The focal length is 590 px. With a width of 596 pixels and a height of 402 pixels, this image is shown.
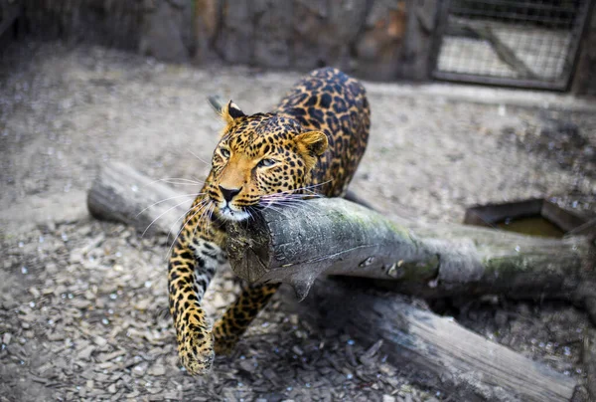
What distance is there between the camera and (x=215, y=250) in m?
3.61

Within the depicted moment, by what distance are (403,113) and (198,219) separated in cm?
612

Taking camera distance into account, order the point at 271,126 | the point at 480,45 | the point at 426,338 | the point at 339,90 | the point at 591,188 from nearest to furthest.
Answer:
the point at 271,126, the point at 426,338, the point at 339,90, the point at 591,188, the point at 480,45

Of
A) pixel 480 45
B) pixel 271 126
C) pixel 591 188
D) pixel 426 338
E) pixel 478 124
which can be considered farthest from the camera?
pixel 480 45

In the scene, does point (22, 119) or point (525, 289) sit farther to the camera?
point (22, 119)

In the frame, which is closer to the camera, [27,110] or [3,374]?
[3,374]

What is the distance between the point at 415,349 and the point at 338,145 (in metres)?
1.54

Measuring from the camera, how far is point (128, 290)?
4566 mm

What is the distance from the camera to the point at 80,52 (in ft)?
31.4

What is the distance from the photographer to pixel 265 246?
9.11 ft

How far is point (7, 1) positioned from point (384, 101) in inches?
237

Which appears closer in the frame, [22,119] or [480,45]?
[22,119]

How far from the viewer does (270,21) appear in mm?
9680

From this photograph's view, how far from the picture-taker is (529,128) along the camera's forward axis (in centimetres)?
895

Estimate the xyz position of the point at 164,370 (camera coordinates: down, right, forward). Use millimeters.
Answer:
(1106, -872, 3869)

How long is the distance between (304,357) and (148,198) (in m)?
2.01

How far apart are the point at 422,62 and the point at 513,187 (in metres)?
3.68

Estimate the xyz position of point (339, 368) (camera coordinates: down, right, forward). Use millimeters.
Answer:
(1141, 281, 4039)

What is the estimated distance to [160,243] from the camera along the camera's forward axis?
5082mm

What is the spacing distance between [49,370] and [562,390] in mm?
3128

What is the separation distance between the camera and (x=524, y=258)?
15.6 feet

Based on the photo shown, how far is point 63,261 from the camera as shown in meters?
4.77

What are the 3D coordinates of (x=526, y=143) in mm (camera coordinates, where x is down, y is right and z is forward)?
(-815, 3269, 8461)
